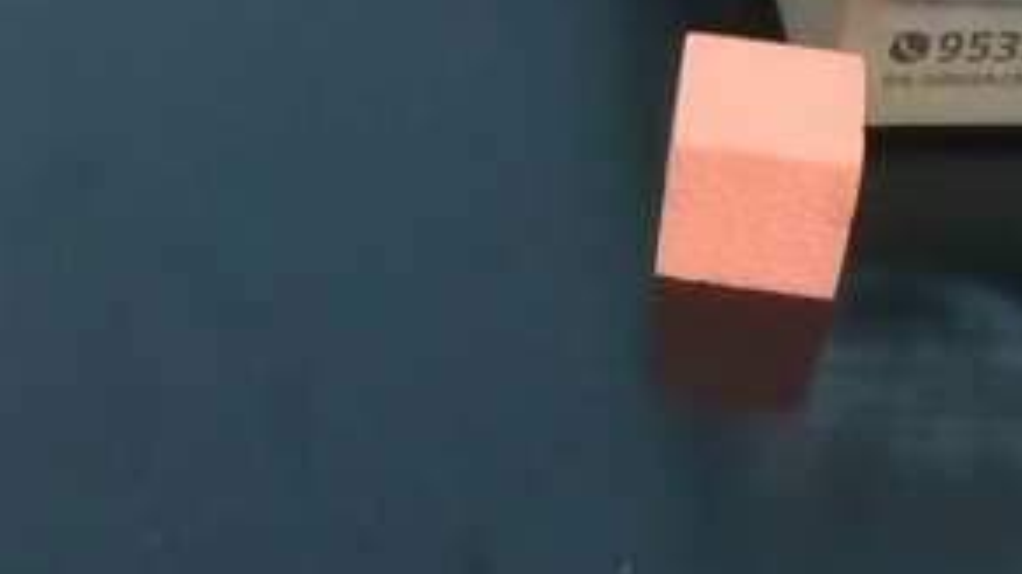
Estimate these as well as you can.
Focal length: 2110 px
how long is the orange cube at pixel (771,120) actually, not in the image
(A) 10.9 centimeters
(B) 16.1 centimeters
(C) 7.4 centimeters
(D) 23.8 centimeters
C
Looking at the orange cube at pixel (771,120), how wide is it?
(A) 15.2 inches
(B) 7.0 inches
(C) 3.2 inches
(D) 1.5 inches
D
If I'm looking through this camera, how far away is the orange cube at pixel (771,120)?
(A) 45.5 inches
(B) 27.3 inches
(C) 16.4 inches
C
